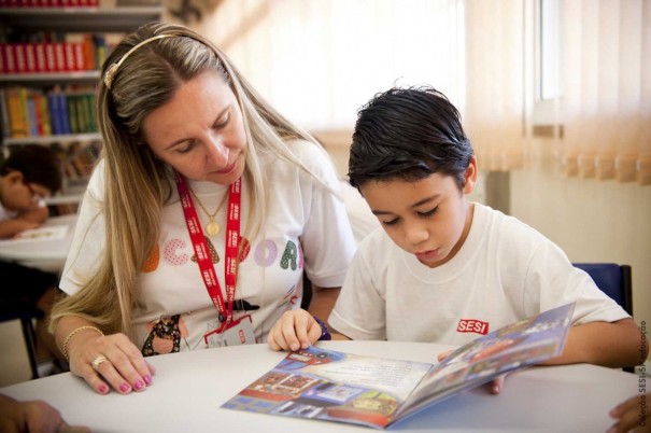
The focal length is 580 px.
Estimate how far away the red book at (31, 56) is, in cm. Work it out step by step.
Opposite edges: (29, 43), (32, 72)
True size ≈ 19.8 cm
Size in pixels = √((32 - 29)² + (72 - 43)²) = 29 px
Distance = focal length · true size / size in pixels = 580 · 19.8 / 29 = 396.0 cm
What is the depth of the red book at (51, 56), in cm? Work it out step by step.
Opposite edges: (49, 43), (52, 72)
True size ≈ 20.0 cm
Size in pixels = √((52 - 49)² + (72 - 43)²) = 29 px
Distance = focal length · true size / size in pixels = 580 · 20.0 / 29 = 400.0 cm
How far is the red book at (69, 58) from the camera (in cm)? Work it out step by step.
Opposite edges: (67, 42), (71, 71)
True size ≈ 20.5 cm
Size in pixels = √((71 - 67)² + (71 - 42)²) = 29 px
Distance = focal length · true size / size in pixels = 580 · 20.5 / 29 = 410.0 cm
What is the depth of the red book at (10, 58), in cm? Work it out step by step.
Opposite edges: (8, 43), (10, 73)
True size ≈ 19.5 cm
Size in pixels = √((10 - 8)² + (73 - 43)²) = 30 px
Distance = focal length · true size / size in pixels = 580 · 19.5 / 30 = 377.0 cm
